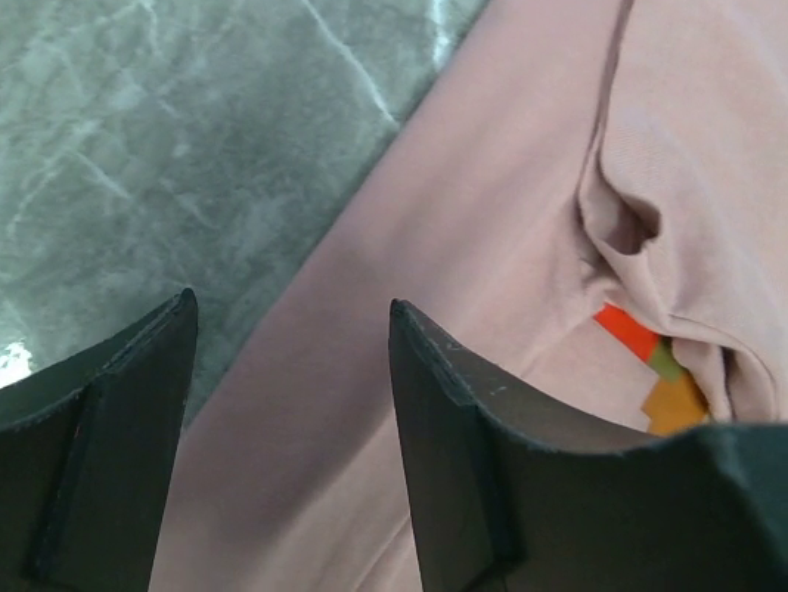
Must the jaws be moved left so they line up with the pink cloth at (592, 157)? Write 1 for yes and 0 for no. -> 0
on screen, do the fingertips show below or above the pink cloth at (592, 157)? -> The fingertips appear below the pink cloth at (592, 157) in the image.
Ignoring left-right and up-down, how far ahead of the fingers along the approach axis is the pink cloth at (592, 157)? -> The pink cloth at (592, 157) is 5.6 centimetres ahead.
